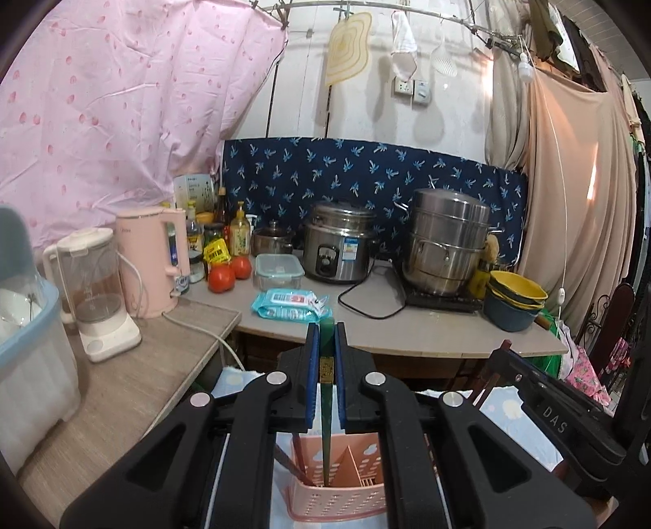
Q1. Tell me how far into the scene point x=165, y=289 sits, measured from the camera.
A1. 502 mm

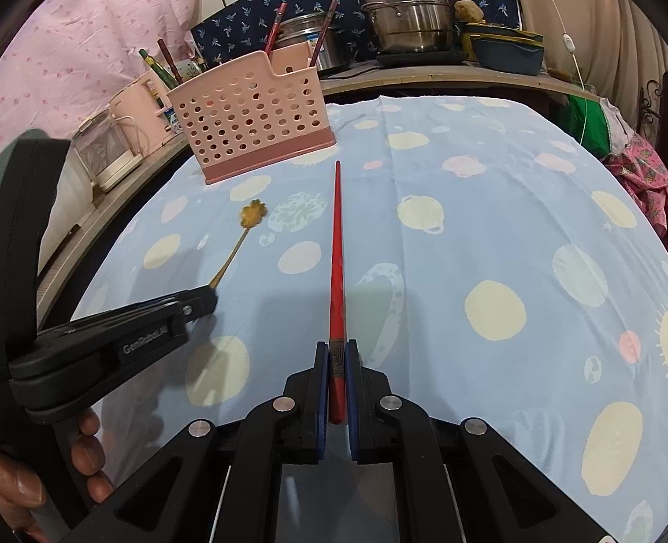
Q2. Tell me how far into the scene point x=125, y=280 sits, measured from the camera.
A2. 239 mm

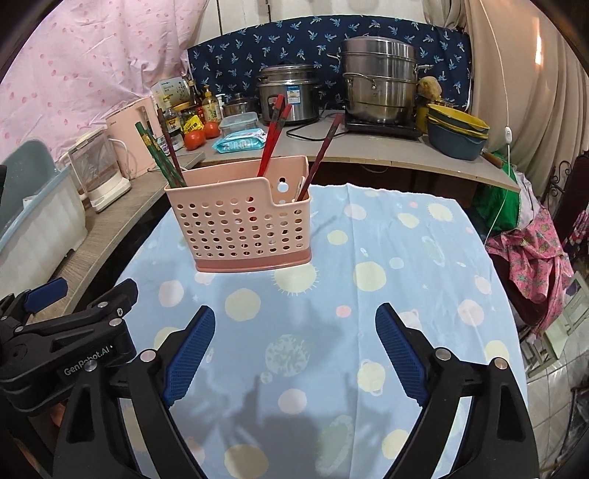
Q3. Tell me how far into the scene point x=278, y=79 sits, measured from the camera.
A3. 690 mm

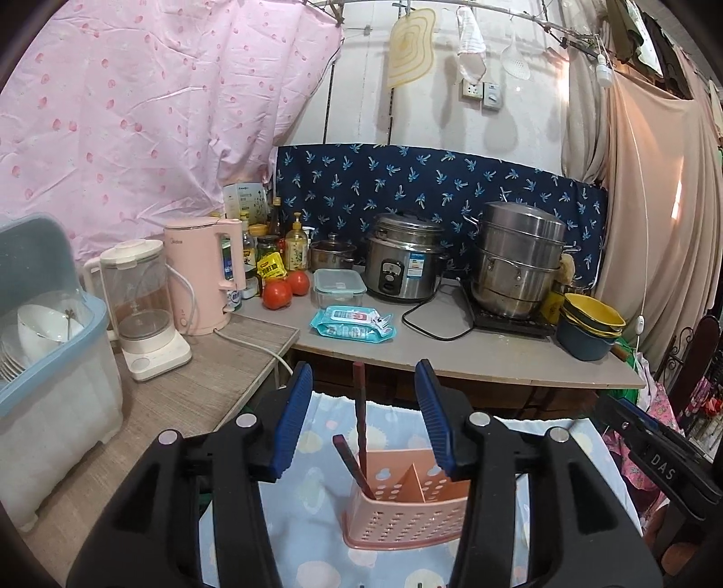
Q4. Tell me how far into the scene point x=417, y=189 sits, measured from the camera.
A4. 1003 mm

